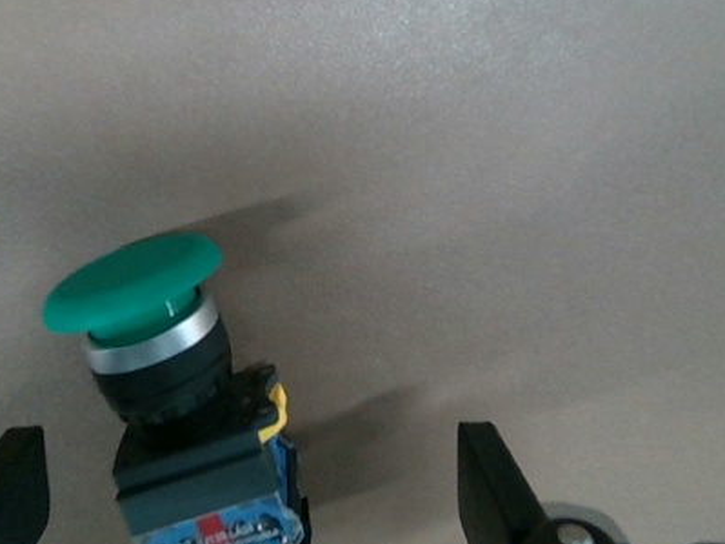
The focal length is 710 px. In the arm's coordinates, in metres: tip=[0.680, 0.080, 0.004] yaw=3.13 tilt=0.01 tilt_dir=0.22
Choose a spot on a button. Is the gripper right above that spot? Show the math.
Button: at (175, 424)
Spot straight below the gripper: (252, 437)
Error right in the picture ~ -0.014 m
Error up in the picture ~ 0.010 m
Picture right, in the arm's axes = (cos(yaw), sin(yaw)) = (cos(3.13), sin(3.13)) = (-1.000, 0.012)
Picture up, in the arm's axes = (-sin(yaw), cos(yaw)) = (-0.012, -1.000)
Move = error right * picture right + error up * picture up = -0.014 * (-1.000, 0.012) + 0.010 * (-0.012, -1.000) = (0.014, -0.010) m
Target = tip + move = (0.680, 0.080) + (0.014, -0.010) = (0.694, 0.070) m
Length of the move = sqrt(0.014**2 + (-0.010)**2) = 0.017 m
Lined up (within 0.02 m)? 0.017 < 0.02, so yes
